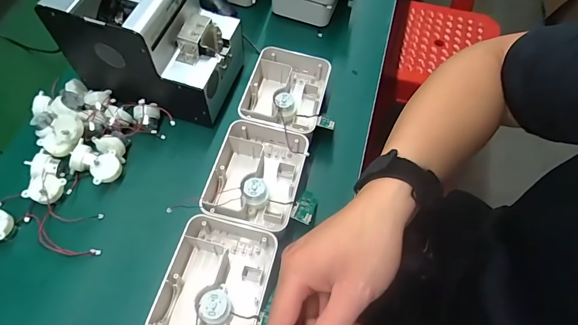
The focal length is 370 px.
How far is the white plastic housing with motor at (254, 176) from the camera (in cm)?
43.5
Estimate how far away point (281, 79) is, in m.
0.472
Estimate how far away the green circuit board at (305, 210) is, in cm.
42.3
